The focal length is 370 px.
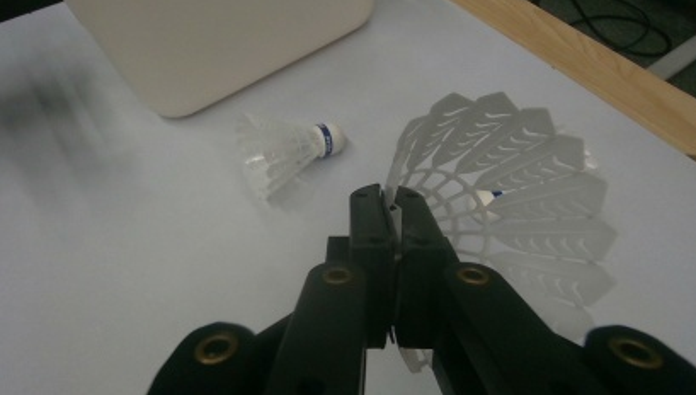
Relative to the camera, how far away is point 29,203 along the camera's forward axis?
0.283 metres

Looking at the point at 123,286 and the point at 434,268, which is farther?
the point at 123,286

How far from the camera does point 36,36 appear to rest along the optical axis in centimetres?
37.9

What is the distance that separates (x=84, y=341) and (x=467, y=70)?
1.225 feet

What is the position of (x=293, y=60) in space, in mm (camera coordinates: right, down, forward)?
(-51, -127, 343)

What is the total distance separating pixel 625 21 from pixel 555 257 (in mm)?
1708

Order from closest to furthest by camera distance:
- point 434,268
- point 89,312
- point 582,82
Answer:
point 434,268, point 89,312, point 582,82

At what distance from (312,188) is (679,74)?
1529 mm

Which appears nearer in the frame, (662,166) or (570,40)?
(662,166)

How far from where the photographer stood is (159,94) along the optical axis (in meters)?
0.285

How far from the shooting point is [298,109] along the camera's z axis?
12.92 inches

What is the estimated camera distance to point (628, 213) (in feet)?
0.910

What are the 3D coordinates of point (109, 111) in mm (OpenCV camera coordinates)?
(-214, -77, 328)

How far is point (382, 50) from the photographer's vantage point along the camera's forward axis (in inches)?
14.42

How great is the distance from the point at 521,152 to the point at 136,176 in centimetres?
28.2

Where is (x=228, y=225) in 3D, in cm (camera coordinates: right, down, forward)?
(-8.9, 2.1, 27.4)

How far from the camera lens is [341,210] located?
0.919 feet

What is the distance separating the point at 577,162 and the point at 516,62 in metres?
0.273

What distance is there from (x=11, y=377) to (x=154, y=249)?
10.6cm

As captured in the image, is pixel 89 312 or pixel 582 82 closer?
pixel 89 312

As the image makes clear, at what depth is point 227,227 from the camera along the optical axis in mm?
273

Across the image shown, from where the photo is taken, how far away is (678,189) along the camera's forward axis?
28.7cm

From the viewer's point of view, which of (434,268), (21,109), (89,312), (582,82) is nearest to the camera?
(434,268)
